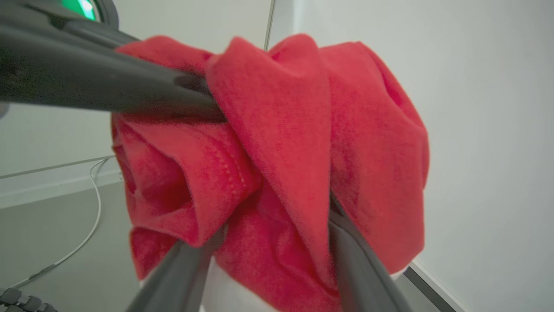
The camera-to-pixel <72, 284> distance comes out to 0.461 m.
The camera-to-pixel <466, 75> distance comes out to 0.439 m.
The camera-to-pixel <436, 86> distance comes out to 0.491 m.
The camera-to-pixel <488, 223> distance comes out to 0.461 m.
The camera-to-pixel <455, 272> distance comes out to 0.538 m.
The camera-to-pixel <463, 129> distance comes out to 0.466 m.
